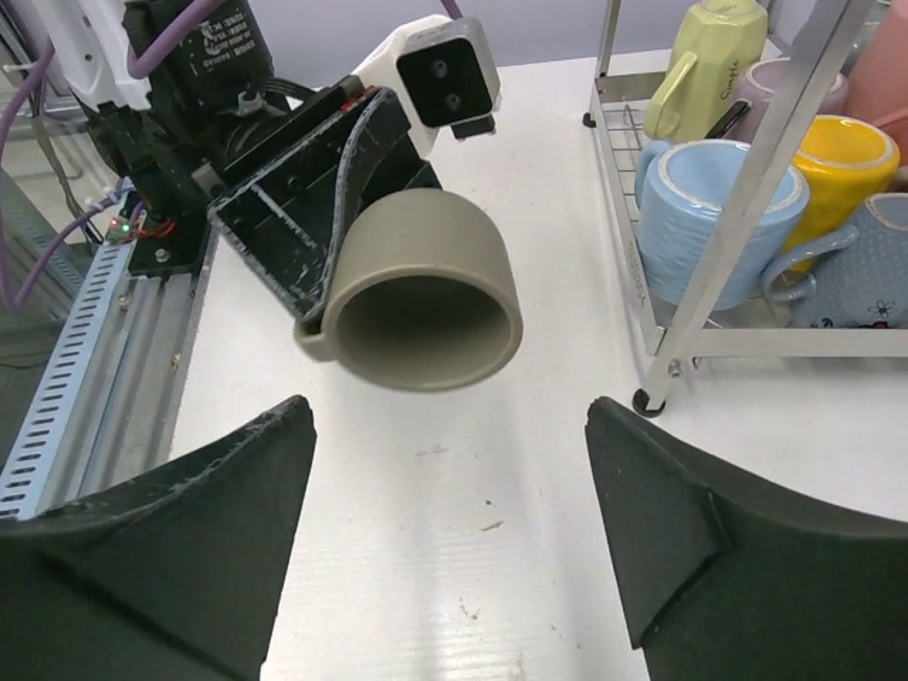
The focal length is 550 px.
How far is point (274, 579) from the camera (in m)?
0.118
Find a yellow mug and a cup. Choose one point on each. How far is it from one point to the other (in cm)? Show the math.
Yellow mug: at (846, 156), depth ≈ 37.5 cm
Cup: at (423, 318), depth ≈ 22.2 cm
Offset across the image ≈ 30.5 cm
Depth offset = 37.5 − 22.2 = 15.3 cm
Straight-line distance = √(offset across the image² + depth offset²) = √(30.5² + 15.3²) = 34.1 cm
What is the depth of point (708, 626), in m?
0.081
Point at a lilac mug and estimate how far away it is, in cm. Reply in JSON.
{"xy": [758, 85], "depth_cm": 43.6}
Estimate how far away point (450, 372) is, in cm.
20.8
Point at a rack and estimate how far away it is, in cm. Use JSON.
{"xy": [683, 334], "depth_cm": 33.6}
